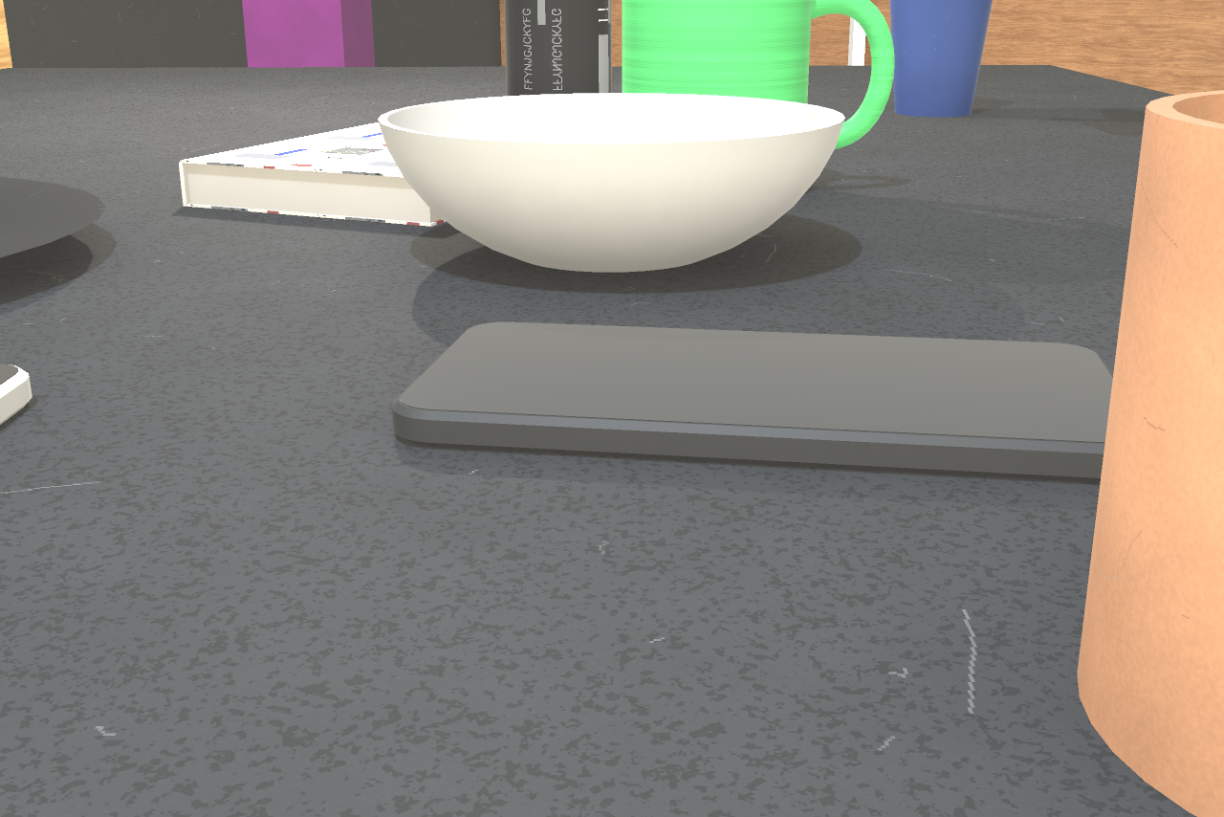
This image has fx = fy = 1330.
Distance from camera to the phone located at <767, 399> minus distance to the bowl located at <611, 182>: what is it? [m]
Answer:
-0.104
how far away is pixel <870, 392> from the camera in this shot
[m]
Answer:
0.287
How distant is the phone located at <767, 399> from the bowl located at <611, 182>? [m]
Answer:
0.127
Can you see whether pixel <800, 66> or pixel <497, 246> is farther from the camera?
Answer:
pixel <800, 66>
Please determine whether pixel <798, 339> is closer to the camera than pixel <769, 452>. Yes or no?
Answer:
No
